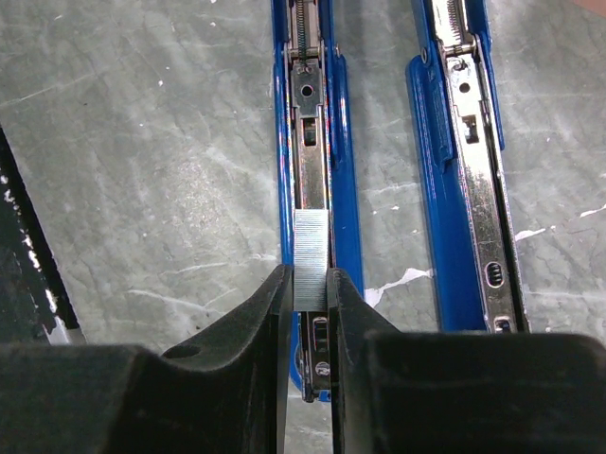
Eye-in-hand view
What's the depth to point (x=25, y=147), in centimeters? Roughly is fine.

The camera is 20 cm from point (x=25, y=147).

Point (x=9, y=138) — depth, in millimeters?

Estimated at 204 mm.

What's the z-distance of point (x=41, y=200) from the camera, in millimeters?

It's about 203 mm away.

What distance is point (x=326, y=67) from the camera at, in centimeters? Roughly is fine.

Point (x=326, y=67) sits about 16 cm away.

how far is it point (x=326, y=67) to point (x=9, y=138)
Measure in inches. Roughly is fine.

Just about 6 in.

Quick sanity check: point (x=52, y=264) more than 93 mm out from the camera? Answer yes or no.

yes

